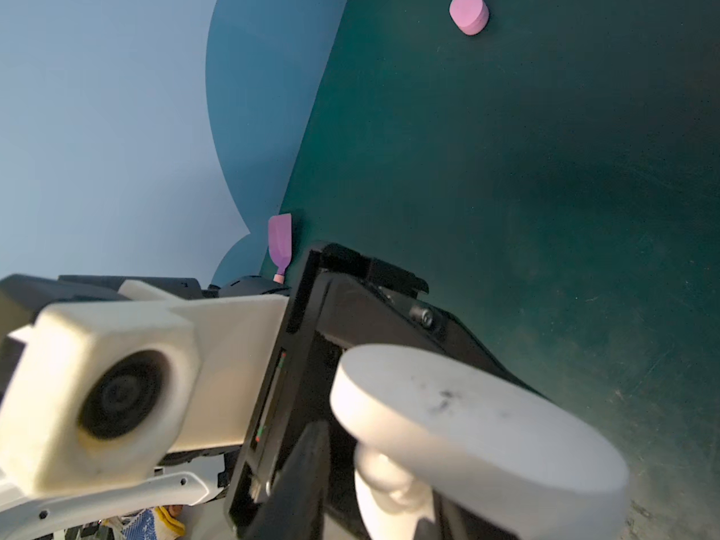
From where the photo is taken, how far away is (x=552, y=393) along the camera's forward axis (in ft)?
1.178

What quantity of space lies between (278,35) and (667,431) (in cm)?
73.5

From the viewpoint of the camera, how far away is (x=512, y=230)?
0.402 m

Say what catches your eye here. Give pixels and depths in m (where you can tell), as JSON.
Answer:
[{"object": "white earbud", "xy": [383, 472]}, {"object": "open white charging case", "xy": [474, 427], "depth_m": 0.070}]

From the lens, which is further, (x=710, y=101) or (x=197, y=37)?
(x=197, y=37)

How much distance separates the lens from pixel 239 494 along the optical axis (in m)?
0.155

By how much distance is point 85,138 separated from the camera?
1.843 ft

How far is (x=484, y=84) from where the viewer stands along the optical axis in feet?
1.466

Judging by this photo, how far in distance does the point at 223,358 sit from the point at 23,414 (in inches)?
2.39

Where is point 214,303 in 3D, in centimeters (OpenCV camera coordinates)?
(-4.9, 0.9, 13.4)

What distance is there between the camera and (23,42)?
482 millimetres

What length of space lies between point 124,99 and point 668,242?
0.703 m

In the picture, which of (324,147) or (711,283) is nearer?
(711,283)

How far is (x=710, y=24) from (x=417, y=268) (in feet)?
1.166

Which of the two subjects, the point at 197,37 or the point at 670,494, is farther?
the point at 197,37

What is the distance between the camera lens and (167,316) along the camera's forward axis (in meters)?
0.102

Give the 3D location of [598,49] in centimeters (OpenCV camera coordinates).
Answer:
(24.4, -21.1, 35.6)

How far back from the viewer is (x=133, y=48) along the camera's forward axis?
1.815 feet
